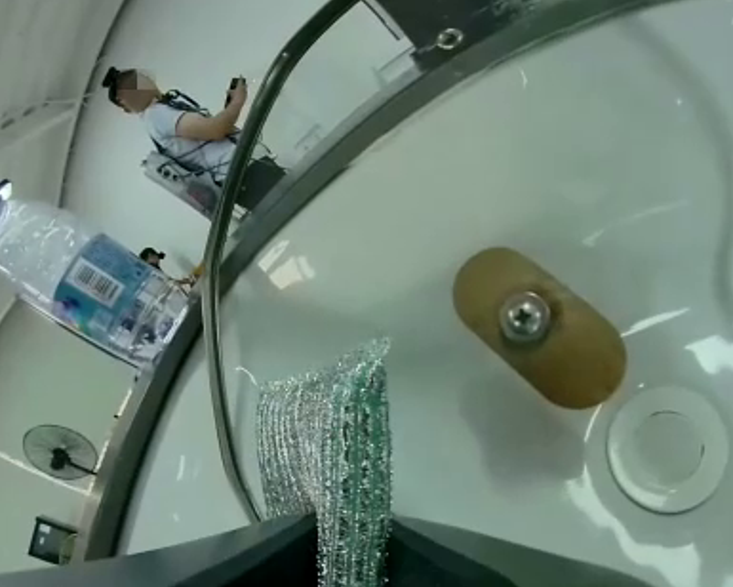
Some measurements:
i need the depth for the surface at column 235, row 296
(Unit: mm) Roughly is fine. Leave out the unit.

175

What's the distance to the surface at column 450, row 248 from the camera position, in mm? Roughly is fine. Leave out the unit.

127

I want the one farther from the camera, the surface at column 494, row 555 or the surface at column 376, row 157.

surface at column 376, row 157

